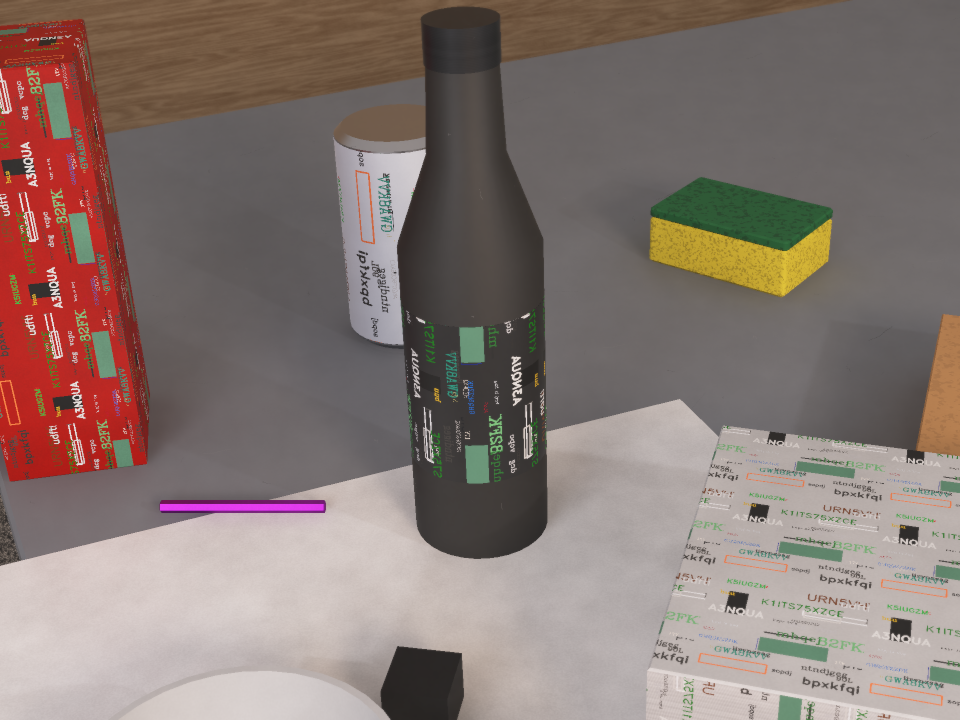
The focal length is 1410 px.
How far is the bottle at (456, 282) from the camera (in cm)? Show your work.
True span ≈ 5.8 cm
Edge pixels: (399, 284), (543, 281)
Span in the image = sqrt((543 - 399)^2 + (284 - 281)^2) = 144 px
Distance = focal length * true span / span in the image = 1410 * 5.8 / 144 = 56.8 cm
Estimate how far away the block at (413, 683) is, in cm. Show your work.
True span ≈ 2.9 cm
Edge pixels: (384, 683), (462, 683)
Span in the image = 462 - 384 = 78 px
Distance = focal length * true span / span in the image = 1410 * 2.9 / 78 = 52.4 cm
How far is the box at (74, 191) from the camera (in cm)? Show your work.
True span ≈ 21.5 cm
Edge pixels: (74, 473), (75, 19)
Span in the image = sqrt((75 - 74)^2 + (473 - 19)^2) = 454 px
Distance = focal length * true span / span in the image = 1410 * 21.5 / 454 = 66.8 cm
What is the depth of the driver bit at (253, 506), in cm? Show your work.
True span ≈ 7.8 cm
Edge pixels: (159, 506), (325, 506)
Span in the image = 325 - 159 = 166 px
Distance = focal length * true span / span in the image = 1410 * 7.8 / 166 = 66.3 cm
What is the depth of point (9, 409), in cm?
66.4
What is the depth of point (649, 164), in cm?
101.1
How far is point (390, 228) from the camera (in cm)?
74.5
